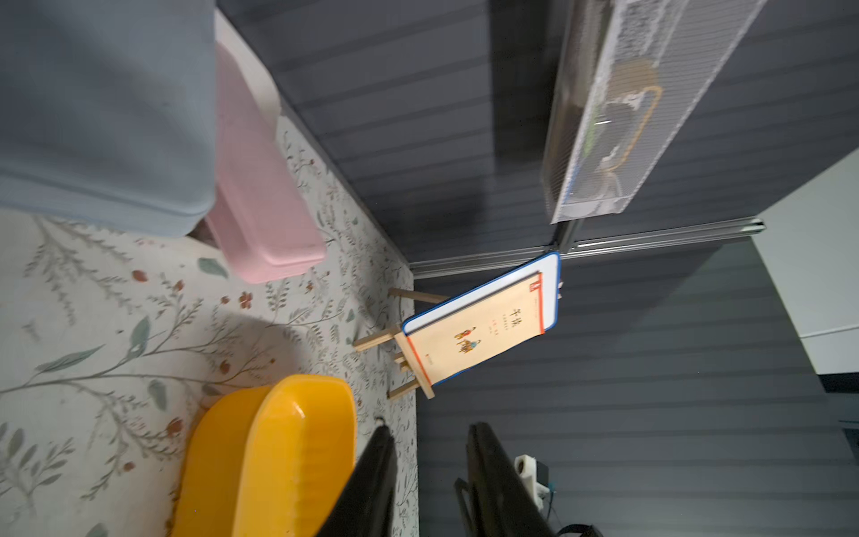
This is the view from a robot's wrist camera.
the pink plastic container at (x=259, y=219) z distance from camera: 21 centimetres
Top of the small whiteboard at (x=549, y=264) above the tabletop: 34 centimetres
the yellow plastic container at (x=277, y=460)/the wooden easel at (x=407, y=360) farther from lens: the wooden easel
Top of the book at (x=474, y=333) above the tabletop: 30 centimetres
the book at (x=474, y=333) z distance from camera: 55 centimetres
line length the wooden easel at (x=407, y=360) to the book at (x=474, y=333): 13 centimetres
